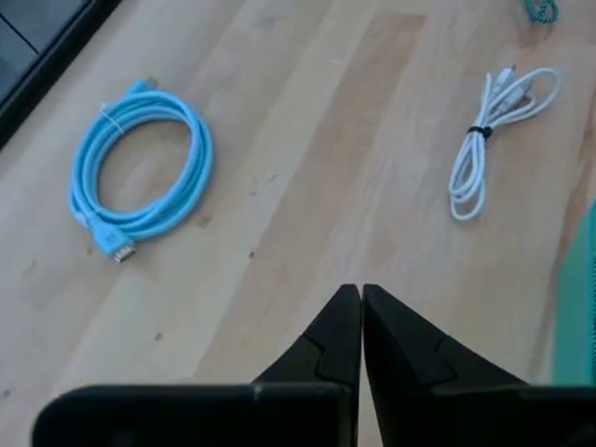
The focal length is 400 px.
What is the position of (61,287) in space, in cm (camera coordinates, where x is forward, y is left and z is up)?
(32.3, 18.4, -5.0)

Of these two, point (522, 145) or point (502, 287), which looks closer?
point (502, 287)

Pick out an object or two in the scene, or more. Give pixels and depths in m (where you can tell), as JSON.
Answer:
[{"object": "light blue coil", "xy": [139, 167], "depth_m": 0.358}, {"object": "white bundled cable", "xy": [468, 167]}]

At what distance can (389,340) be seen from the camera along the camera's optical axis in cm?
7.5

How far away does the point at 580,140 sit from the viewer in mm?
269

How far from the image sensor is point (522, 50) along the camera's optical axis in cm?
31.3

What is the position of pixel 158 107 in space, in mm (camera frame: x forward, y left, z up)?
(362, 123, 102)

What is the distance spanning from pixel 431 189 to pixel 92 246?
26.9 centimetres

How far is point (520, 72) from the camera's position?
30.5 cm

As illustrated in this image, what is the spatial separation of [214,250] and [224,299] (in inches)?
1.58

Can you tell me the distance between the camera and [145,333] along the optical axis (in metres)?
0.29

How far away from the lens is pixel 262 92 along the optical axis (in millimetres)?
360

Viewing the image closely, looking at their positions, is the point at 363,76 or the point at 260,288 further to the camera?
the point at 363,76

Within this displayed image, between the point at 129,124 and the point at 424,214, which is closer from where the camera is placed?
the point at 424,214

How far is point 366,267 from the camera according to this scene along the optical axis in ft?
0.88

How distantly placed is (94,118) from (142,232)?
15.8 centimetres

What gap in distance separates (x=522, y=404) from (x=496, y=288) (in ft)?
0.77

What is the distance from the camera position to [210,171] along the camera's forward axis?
336 mm
